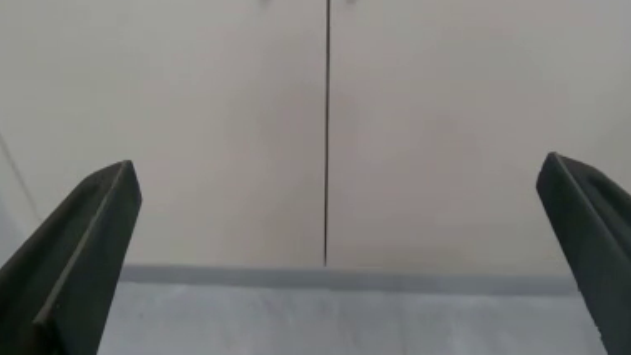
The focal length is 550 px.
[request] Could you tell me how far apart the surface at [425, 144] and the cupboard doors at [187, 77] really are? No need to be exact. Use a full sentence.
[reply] distance from the surface at [425, 144] to the cupboard doors at [187, 77] is roughly 11 inches
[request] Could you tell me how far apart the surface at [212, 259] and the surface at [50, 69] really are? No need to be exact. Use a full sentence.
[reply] distance from the surface at [212, 259] to the surface at [50, 69] is roughly 14 inches
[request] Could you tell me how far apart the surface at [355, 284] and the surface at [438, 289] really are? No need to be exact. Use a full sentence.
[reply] distance from the surface at [355, 284] to the surface at [438, 289] is roughly 6 inches
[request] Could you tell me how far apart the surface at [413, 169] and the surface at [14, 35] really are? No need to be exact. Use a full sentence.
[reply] distance from the surface at [413, 169] to the surface at [14, 35] is roughly 19 inches
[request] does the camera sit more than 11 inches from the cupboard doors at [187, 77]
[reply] yes
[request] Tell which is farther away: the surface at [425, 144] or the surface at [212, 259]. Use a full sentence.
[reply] Between the surface at [212, 259] and the surface at [425, 144], the one that lies farther from the camera is the surface at [212, 259].
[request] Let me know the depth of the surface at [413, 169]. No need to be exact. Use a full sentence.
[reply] Measured from the camera, the surface at [413, 169] is 27 inches away.
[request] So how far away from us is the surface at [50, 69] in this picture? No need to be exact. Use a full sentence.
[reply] The surface at [50, 69] has a depth from the camera of 23 inches.
